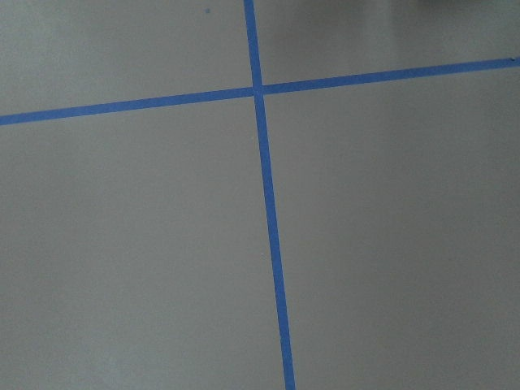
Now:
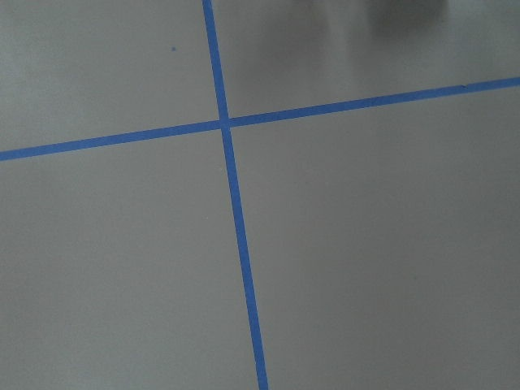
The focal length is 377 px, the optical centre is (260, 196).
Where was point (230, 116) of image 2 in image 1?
[263, 83]
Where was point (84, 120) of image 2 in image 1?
[115, 83]
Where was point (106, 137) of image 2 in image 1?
[136, 101]
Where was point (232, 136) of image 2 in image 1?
[265, 103]
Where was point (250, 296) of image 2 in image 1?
[278, 269]
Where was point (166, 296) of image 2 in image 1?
[192, 264]
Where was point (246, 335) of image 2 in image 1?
[272, 308]
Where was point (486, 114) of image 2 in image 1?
out of view
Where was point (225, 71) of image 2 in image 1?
[260, 35]
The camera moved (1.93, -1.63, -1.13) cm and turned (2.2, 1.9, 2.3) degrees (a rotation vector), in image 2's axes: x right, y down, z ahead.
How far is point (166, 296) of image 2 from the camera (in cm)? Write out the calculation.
In image 1: (192, 264)
Lens distortion: small
Corrected for the turn = (192, 264) rotated by (-2.2, -1.9, -2.3) degrees = (182, 283)
Parallax in x = 182 − 166 = 16 px
Pixels from centre = 182 − 260 = -78 px
Depth = (focal length × move right − pixels from centre × move ahead) / parallax = (377 × 1.93 − (-78) × (-1.13)) / 16 = (727.61 − 88.14) / 16 = 639.47 / 16 = 40.0 cm
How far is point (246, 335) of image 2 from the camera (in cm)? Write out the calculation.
In image 1: (272, 308)
Lens distortion: small
Corrected for the turn = (272, 308) rotated by (-2.2, -1.9, -2.3) degrees = (264, 324)
Parallax in x = 264 − 246 = 18 px
Pixels from centre = 264 − 260 = 4 px
Depth = (focal length × move right − pixels from centre × move ahead) / parallax = (377 × 1.93 − 4 × (-1.13)) / 18 = (727.61 − (-4.52)) / 18 = 732.13 / 18 = 40.7 cm
